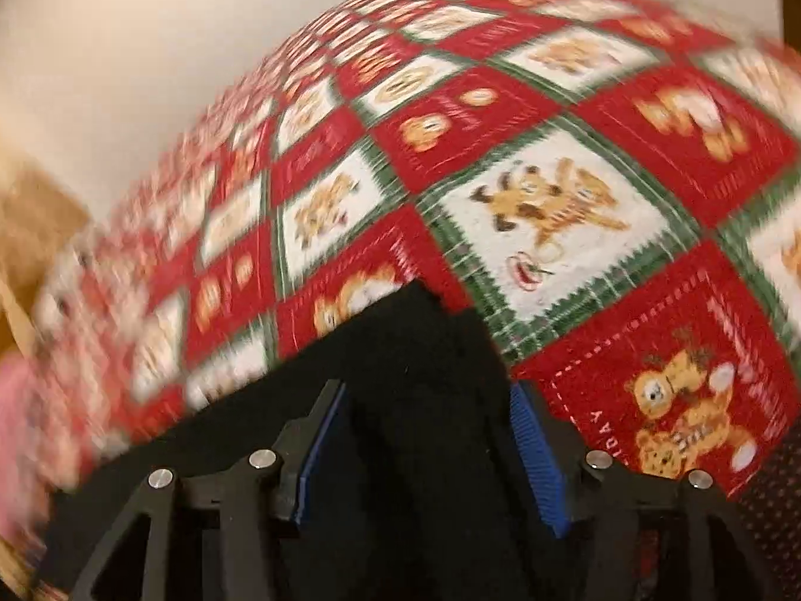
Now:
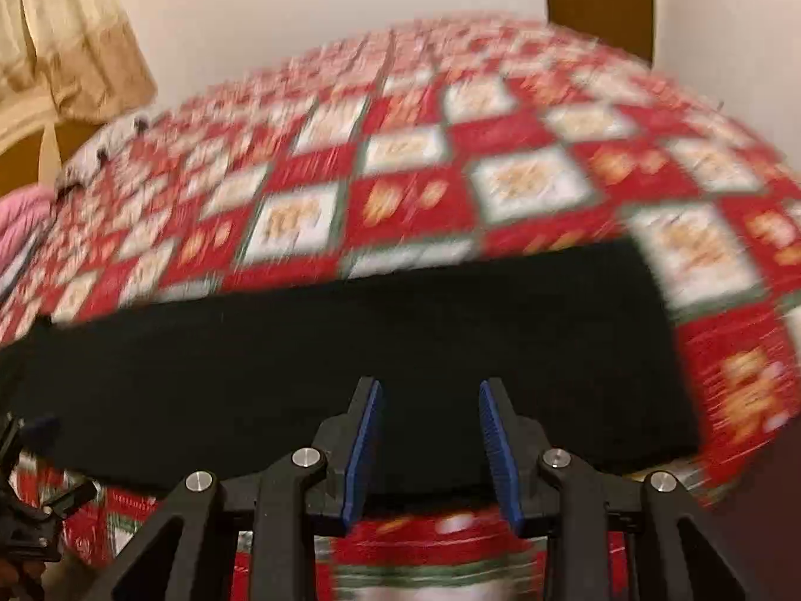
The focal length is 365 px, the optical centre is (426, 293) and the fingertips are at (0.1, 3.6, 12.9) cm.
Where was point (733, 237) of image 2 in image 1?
[615, 157]
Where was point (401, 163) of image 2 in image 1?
[228, 238]
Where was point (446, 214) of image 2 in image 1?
[253, 293]
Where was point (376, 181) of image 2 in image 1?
[207, 273]
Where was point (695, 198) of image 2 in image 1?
[542, 122]
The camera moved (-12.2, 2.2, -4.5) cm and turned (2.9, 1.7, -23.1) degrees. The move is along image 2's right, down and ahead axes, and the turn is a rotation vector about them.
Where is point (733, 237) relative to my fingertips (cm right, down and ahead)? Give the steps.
Match in image 1: (615, 157)
Lens distortion: too large to triangulate
Depth by eye: about 18.9 cm
Right of the camera: about 21.9 cm
Down from the camera: about -4.0 cm
From the fingertips = (right, down, depth) - fingertips = (21.9, -4.0, 18.9) - (0.1, 3.6, 12.9) = (21.8, -7.6, 6.0) cm
Between the fingers? no
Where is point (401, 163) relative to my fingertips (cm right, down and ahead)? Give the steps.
Match in image 1: (228, 238)
Lens distortion: too large to triangulate
Depth by eye: about 31.4 cm
Right of the camera: about -2.3 cm
Down from the camera: about -11.7 cm
From the fingertips = (right, down, depth) - fingertips = (-2.3, -11.7, 31.4) - (0.1, 3.6, 12.9) = (-2.4, -15.3, 18.5) cm
Between the fingers? no
